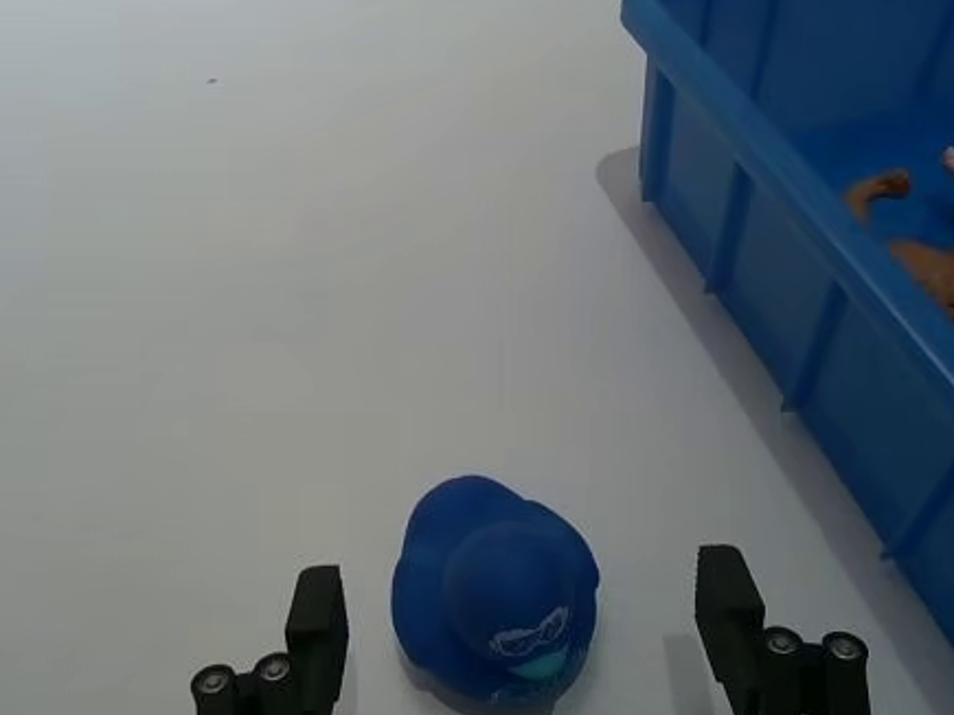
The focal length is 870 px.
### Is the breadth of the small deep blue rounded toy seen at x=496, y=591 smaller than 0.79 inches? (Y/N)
N.

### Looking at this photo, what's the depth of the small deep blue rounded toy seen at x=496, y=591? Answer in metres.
Around 0.163 metres.

